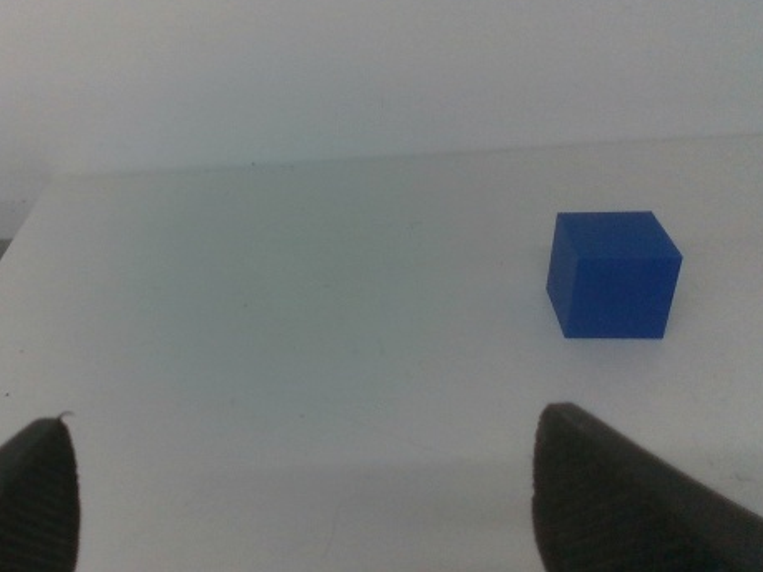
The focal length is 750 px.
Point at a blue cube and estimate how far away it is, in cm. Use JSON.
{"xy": [617, 257], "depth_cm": 38.2}
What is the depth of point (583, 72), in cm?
59.6
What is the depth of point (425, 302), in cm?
44.8
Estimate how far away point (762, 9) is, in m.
0.57
